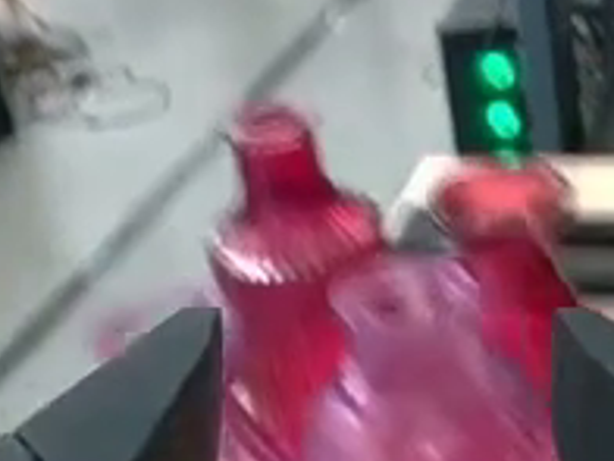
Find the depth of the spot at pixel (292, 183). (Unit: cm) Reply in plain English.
The distance between the lens and the spot at pixel (292, 183) is 31cm.
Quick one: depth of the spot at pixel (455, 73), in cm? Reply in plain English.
Measured from the camera, the spot at pixel (455, 73) is 220cm away.
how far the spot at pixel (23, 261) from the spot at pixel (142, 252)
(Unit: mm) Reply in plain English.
The spot at pixel (142, 252) lies at a distance from the spot at pixel (23, 261) of about 358mm.
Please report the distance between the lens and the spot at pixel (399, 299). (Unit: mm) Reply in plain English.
The camera is separated from the spot at pixel (399, 299) by 225mm.
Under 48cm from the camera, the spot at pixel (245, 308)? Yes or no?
Yes.
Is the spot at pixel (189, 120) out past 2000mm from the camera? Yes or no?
Yes.
